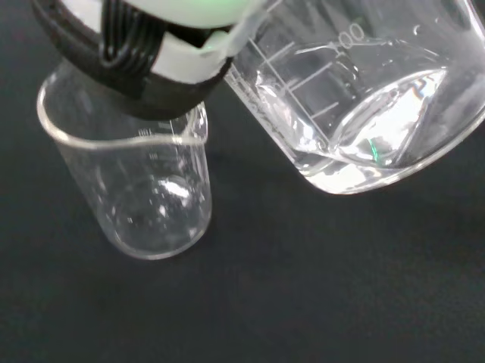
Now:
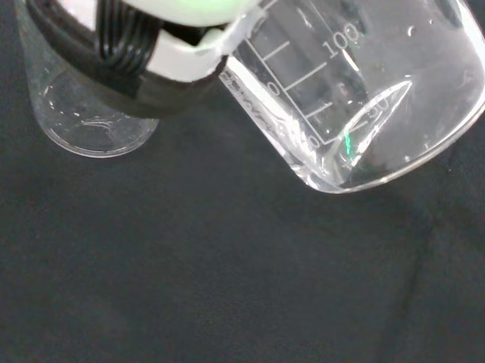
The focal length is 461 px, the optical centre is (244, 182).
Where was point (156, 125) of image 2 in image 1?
[211, 211]
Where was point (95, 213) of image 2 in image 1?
[169, 308]
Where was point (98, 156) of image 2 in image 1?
[166, 256]
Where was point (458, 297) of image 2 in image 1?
out of view
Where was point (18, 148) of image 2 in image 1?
[95, 265]
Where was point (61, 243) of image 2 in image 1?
[141, 343]
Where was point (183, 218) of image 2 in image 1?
[253, 294]
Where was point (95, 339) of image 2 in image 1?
out of view
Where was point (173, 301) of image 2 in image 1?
out of view
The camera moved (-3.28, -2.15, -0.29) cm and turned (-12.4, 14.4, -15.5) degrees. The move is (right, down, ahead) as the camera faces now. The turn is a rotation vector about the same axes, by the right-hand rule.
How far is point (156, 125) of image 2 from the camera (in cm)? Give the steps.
In image 1: (211, 211)
Lens distortion: small
With the camera's turn undone = (211, 211) rotated by (12.4, -14.4, 15.5) degrees = (97, 83)
Parallax in x = 97 − 156 = -59 px
Pixels from centre = 97 − 244 = -147 px
Depth = (focal length × move right − pixels from centre × move ahead) ÷ parallax = (461 × (-3.28) − (-147) × (-0.29)) ÷ (-59) = (-1512.08 − 42.63) ÷ (-59) = -1554.71 ÷ (-59) = 26.4 cm
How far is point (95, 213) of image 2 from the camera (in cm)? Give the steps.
In image 1: (169, 308)
Lens distortion: small
With the camera's turn undone = (169, 308) rotated by (12.4, -14.4, 15.5) degrees = (28, 170)
Parallax in x = 28 − 95 = -67 px
Pixels from centre = 28 − 244 = -216 px
Depth = (focal length × move right − pixels from centre × move ahead) ÷ parallax = (461 × (-3.28) − (-216) × (-0.29)) ÷ (-67) = (-1512.08 − 62.64) ÷ (-67) = -1574.72 ÷ (-67) = 23.5 cm
